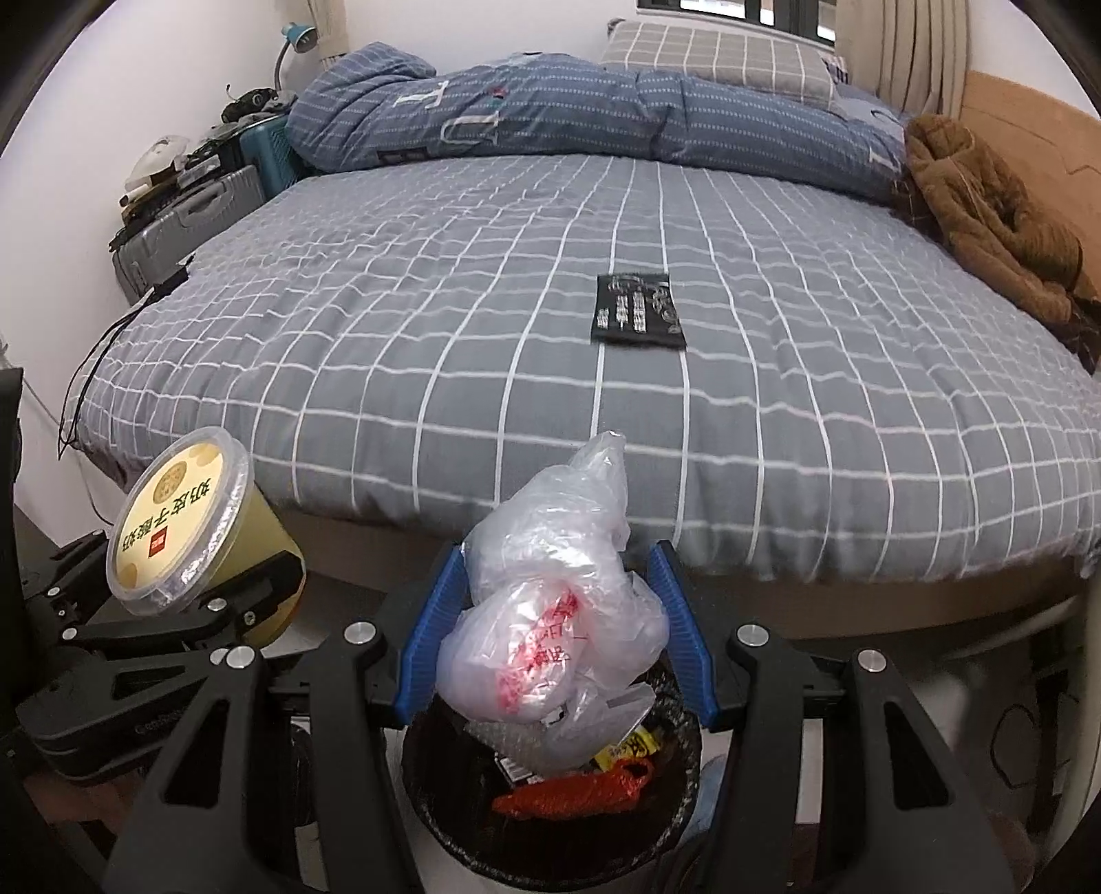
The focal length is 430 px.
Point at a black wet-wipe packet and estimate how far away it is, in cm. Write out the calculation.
Position in the image: (636, 311)
Edge pixels: (595, 303), (676, 312)
Span in pixels = sqrt((676 - 595)^2 + (312 - 303)^2) = 81 px
Physical span ≈ 5.7 cm
Distance = focal length * physical span / span in pixels = 430 * 5.7 / 81 = 30.3 cm
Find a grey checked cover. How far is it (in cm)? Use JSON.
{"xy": [858, 414], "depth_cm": 22.5}
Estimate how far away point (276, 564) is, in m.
0.130
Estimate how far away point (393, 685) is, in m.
0.061
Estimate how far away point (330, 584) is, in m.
0.698
